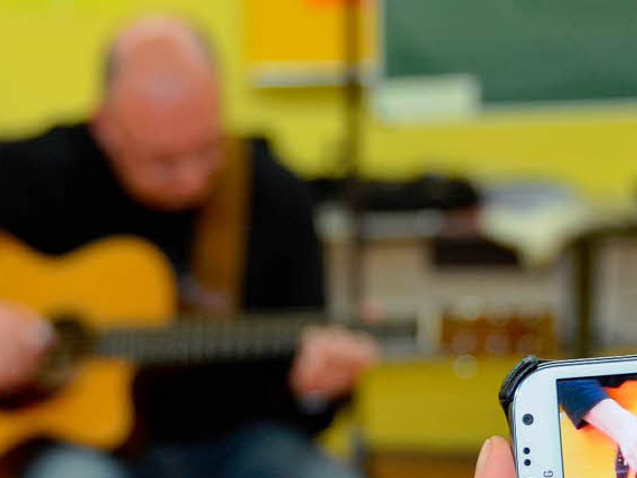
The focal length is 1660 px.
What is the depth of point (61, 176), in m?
2.345
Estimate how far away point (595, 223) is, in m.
3.208
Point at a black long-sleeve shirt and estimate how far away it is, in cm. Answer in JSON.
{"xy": [77, 216], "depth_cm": 234.8}
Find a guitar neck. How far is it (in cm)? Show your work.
Position in the image: (224, 339)
Edge pixels: (93, 348), (414, 324)
Apparent size = sqrt((414 - 93)^2 + (348 - 324)^2) = 322 px
Physical size ≈ 43.5 cm
Depth = focal length * physical size / apparent size = 1660 * 43.5 / 322 = 224.3 cm
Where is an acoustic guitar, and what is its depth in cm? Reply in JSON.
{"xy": [75, 378], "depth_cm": 222.7}
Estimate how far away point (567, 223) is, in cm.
317.4
